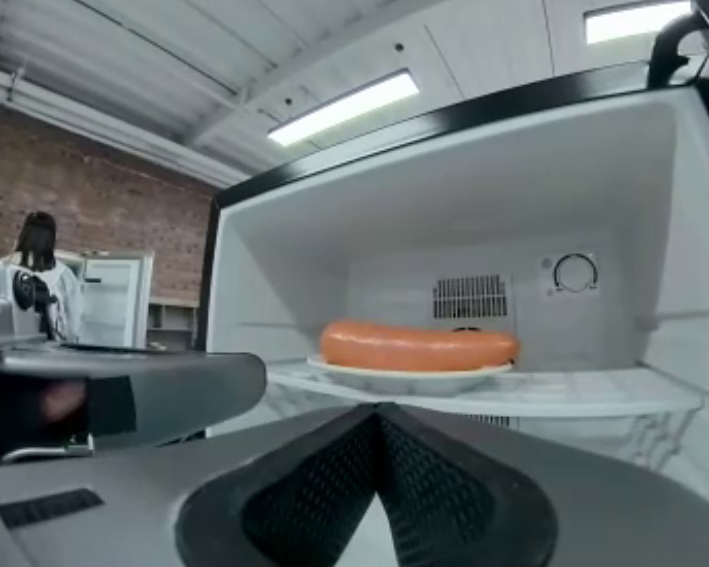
the surface at (163, 147) depth estimate: 224.2 cm
est. distance the surface at (324, 198) to the surface at (404, 262): 17.7 cm
the sausage seen at (419, 343) → the surface at (180, 112) length: 306.2 cm
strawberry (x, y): not in view
